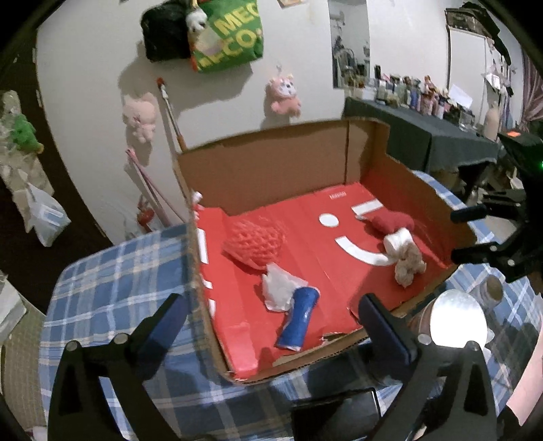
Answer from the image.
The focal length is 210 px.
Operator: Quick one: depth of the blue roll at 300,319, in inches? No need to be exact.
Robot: 8 in
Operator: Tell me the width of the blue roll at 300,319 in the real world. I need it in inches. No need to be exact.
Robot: 1 in
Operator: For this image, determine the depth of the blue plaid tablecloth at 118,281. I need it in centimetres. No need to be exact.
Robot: 28 cm
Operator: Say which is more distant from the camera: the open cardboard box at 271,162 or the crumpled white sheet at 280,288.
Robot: the open cardboard box
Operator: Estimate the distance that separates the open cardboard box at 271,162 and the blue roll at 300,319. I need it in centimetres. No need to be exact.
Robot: 23 cm
